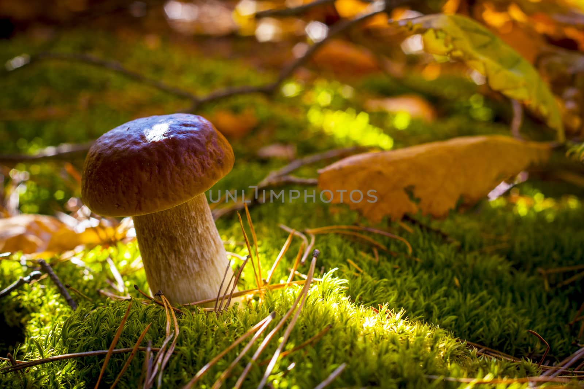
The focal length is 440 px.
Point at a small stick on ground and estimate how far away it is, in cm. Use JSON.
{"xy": [250, 291], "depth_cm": 20.3}
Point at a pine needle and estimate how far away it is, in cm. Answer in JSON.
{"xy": [254, 239], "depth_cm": 21.6}
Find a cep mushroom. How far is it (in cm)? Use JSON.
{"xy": [165, 198], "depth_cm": 17.8}
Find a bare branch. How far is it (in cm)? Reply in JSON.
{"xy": [287, 69], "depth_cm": 40.8}
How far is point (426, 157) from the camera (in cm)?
24.7
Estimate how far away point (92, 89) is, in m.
0.47
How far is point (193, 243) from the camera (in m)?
0.21
